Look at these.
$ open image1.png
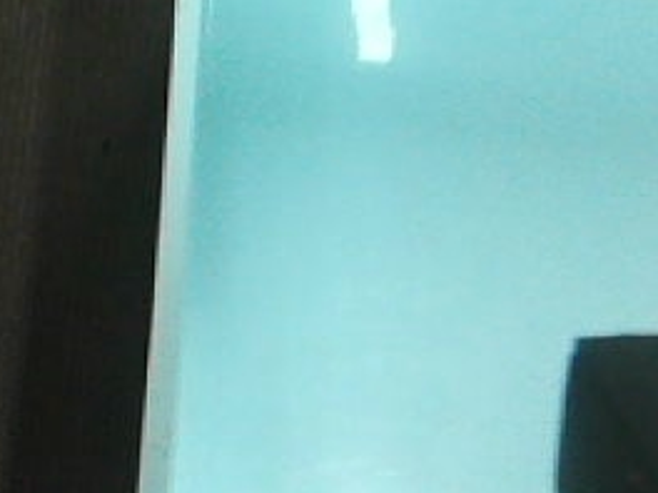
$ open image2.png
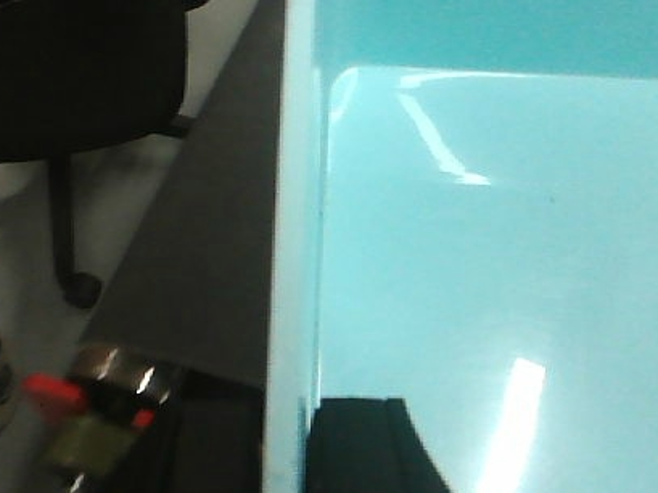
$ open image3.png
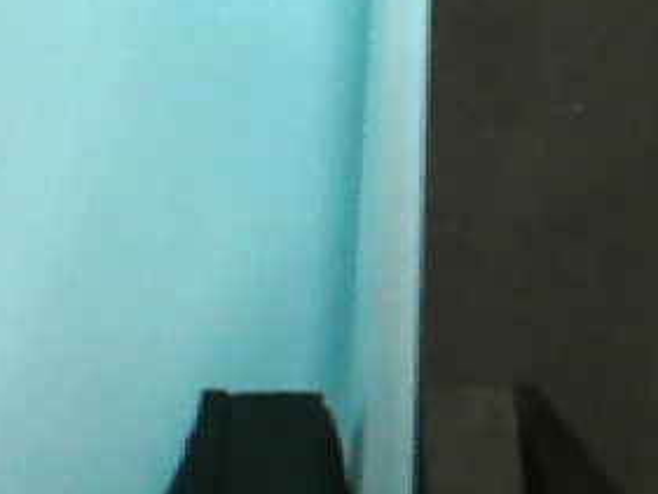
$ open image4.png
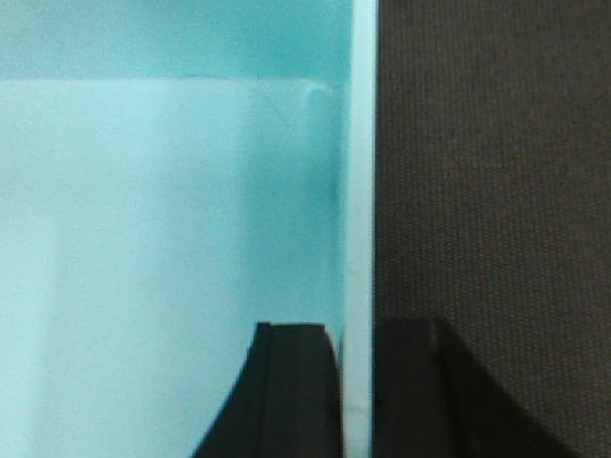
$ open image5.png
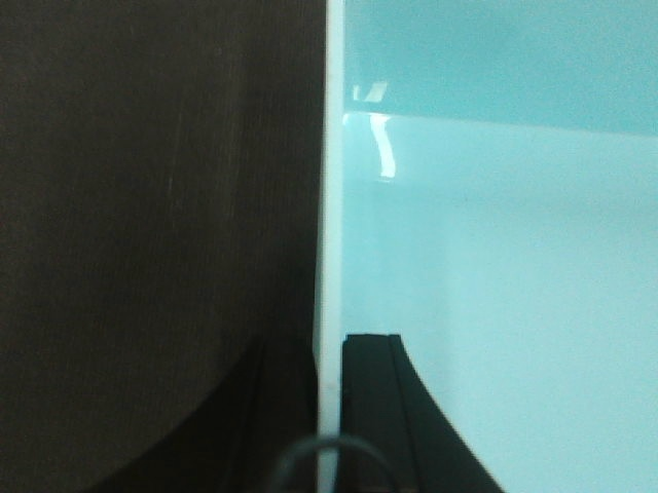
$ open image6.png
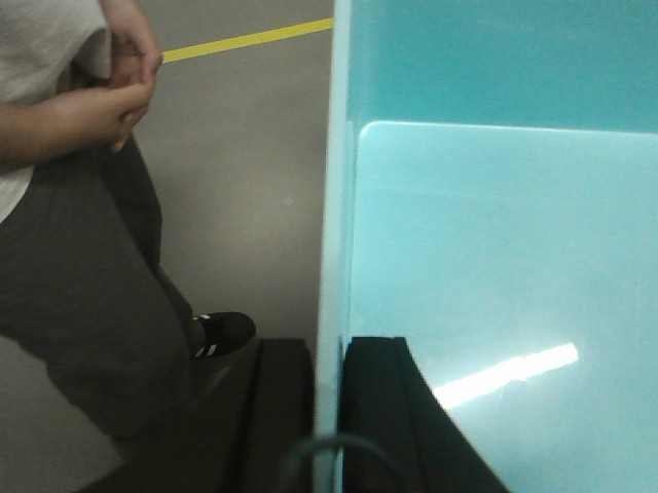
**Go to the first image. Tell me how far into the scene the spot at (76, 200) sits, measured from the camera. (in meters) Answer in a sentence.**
The spot at (76, 200) lies at roughly 0.271 meters from the camera.

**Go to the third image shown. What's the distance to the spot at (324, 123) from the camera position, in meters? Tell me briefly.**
The depth of the spot at (324, 123) is 0.226 meters.

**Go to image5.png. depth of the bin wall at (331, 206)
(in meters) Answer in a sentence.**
The range from the camera to the bin wall at (331, 206) is 0.111 meters.

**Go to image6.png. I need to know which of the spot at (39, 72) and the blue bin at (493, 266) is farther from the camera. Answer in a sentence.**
Between the spot at (39, 72) and the blue bin at (493, 266), the greater distance from the camera belongs to the spot at (39, 72).

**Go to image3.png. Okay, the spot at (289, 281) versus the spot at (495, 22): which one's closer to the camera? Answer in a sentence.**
Comparing the spot at (289, 281) with the spot at (495, 22), the nearer to the camera is the spot at (289, 281).

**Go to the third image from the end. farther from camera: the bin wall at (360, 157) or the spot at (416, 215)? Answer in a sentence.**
Given the bin wall at (360, 157) and the spot at (416, 215), the farther one from the lens is the spot at (416, 215).

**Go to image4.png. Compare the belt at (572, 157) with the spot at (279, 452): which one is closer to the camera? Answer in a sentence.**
In the depth comparison of the belt at (572, 157) and the spot at (279, 452), the closer one is the spot at (279, 452).

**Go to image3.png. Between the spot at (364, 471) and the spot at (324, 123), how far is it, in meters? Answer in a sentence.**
The direct distance between the spot at (324, 123) and the spot at (364, 471) works out to 0.127 meters.

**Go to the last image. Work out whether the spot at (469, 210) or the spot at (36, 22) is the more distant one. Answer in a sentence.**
Of the spot at (469, 210) and the spot at (36, 22), the more remote from the camera is the spot at (36, 22).

